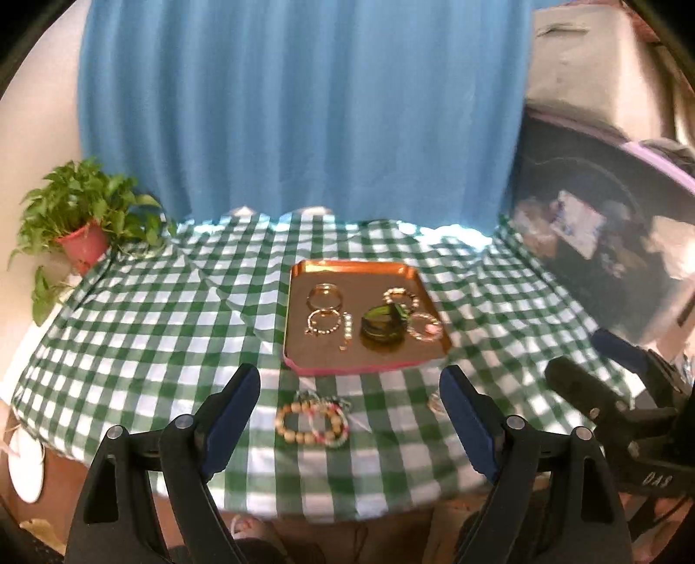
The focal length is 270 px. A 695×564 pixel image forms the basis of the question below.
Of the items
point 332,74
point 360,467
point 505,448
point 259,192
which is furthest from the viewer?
point 259,192

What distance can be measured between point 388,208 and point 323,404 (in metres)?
0.516

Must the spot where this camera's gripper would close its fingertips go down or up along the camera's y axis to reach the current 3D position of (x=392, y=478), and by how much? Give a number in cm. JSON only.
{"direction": "down", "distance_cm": 17.0}

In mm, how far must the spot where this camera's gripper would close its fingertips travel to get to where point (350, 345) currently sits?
266

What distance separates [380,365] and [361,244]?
342 mm

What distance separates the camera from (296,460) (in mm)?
251

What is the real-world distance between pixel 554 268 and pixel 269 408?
70.1 centimetres

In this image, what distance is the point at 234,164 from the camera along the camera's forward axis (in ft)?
1.939

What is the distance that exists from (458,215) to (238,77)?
681 millimetres

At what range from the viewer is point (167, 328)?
0.374m

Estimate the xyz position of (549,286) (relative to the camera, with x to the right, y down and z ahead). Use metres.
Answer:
(0.500, -0.018, 0.529)

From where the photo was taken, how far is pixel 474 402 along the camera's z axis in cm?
8.1

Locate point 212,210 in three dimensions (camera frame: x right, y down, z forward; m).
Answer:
(-0.367, -0.224, 0.628)

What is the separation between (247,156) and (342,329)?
1.635 feet

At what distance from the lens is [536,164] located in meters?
0.538

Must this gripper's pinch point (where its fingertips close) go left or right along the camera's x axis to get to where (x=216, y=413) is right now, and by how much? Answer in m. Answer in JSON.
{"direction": "left", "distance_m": 0.043}

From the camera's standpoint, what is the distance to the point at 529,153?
0.552 m

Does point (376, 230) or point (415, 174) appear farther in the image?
point (376, 230)

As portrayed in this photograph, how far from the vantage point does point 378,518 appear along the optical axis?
8.05 inches

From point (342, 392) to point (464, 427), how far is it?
10.38 inches

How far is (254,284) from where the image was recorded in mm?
475

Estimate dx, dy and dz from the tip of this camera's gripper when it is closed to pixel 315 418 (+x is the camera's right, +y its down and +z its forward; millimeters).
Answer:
(-39, 114, 162)

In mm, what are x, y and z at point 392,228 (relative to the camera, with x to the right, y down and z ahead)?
(114, -166, 667)

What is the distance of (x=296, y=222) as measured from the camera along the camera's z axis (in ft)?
2.259

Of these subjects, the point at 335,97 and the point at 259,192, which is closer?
the point at 335,97

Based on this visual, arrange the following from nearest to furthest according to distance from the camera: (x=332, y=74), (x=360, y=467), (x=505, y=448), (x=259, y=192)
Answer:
(x=505, y=448) < (x=360, y=467) < (x=332, y=74) < (x=259, y=192)

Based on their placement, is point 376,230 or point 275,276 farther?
point 376,230
